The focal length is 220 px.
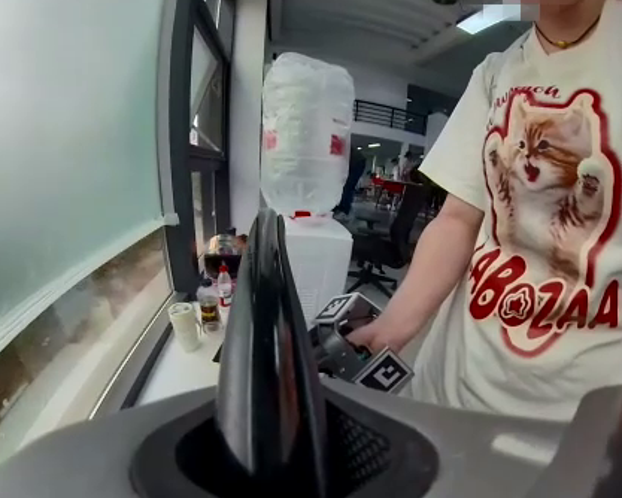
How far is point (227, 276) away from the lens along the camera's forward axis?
920 mm

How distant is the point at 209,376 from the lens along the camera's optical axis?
62.4 centimetres

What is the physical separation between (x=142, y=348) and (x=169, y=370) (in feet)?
0.42

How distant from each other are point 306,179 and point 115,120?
1.952 ft

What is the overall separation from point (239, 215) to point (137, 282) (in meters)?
1.14

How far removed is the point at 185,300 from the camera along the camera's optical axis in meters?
0.94

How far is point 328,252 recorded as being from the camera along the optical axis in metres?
0.67

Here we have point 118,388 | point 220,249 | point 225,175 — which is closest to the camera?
point 118,388

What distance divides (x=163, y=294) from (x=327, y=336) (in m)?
0.94

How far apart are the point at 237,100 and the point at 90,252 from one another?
5.208ft

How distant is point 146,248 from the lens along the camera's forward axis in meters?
0.83

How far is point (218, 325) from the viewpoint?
80.2 centimetres

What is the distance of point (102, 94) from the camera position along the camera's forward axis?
1.265 feet

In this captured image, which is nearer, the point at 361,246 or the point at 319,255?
the point at 319,255

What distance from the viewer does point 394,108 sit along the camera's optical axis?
3793 millimetres

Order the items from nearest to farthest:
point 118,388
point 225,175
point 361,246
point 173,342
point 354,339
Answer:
point 354,339, point 118,388, point 173,342, point 225,175, point 361,246

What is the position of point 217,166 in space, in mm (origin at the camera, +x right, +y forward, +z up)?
(-651, 1471, 602)

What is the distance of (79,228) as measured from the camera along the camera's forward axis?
37.8 cm

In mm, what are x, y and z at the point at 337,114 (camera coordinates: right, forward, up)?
(79, 568, 363)

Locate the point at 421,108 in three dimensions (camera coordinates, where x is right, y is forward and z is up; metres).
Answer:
(2.157, 3.851, 2.685)

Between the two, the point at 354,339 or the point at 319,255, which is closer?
the point at 354,339

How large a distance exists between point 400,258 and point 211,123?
5.894 feet
